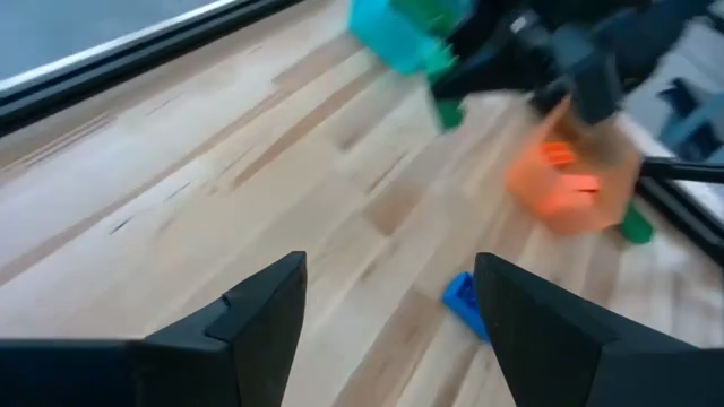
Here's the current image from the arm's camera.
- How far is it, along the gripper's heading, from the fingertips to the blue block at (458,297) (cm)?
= 19.2
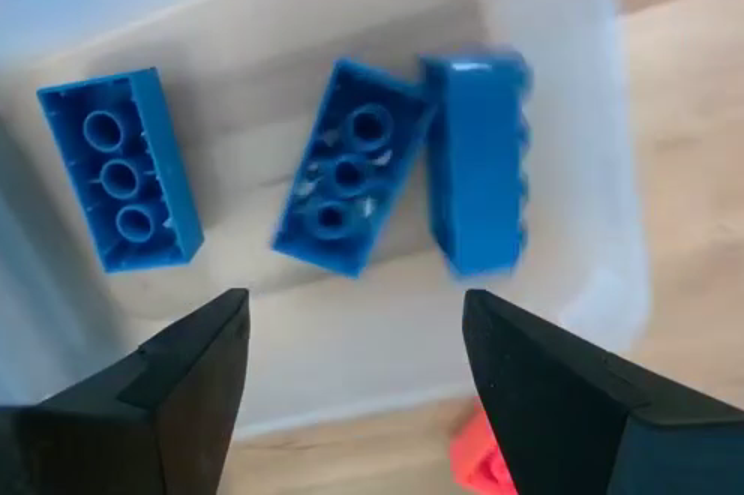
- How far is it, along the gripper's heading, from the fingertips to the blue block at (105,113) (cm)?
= 5.6
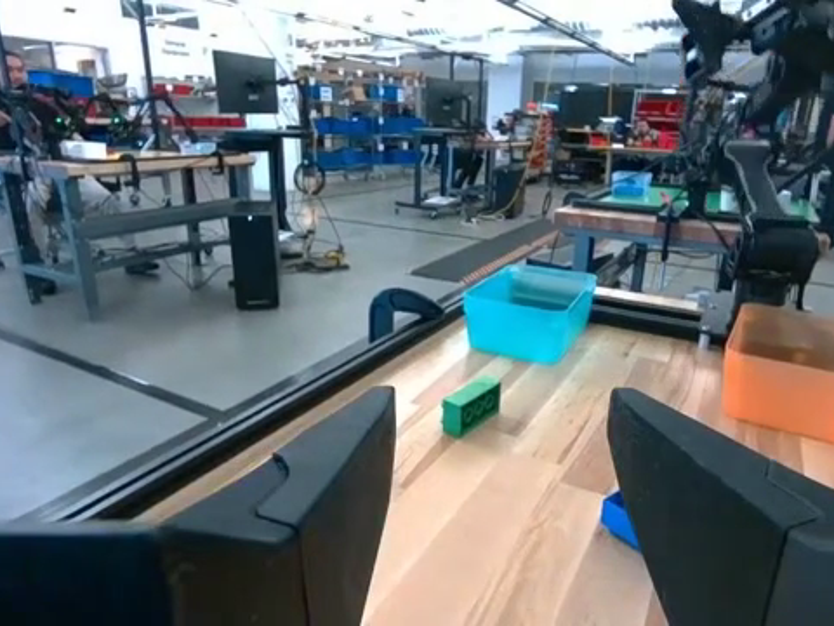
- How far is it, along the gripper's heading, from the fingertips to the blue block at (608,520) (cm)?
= 20.6
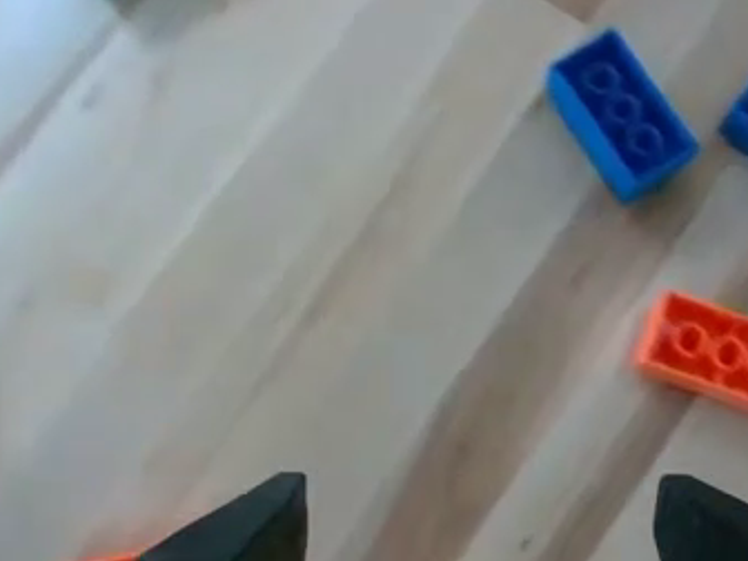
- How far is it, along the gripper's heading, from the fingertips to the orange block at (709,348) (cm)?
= 17.7
